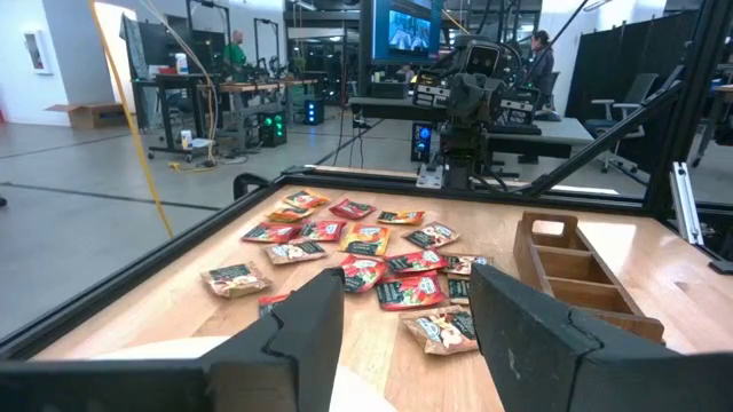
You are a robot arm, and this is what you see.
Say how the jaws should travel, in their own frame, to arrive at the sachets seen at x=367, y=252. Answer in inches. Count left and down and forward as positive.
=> [0.6, 6.9, 14.4]
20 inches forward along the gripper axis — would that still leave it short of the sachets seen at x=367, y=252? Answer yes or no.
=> No
